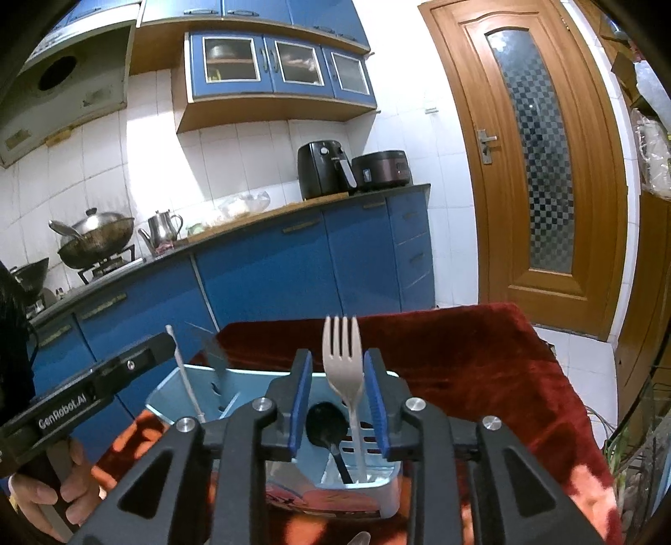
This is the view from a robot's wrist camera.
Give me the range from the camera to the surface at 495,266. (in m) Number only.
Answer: 1.186
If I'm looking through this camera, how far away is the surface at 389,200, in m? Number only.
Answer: 1.107
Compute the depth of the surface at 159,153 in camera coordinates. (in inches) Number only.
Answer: 32.1
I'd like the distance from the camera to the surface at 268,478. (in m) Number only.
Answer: 0.121
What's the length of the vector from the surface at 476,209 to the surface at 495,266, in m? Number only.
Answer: 0.318
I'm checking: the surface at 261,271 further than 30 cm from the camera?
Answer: yes
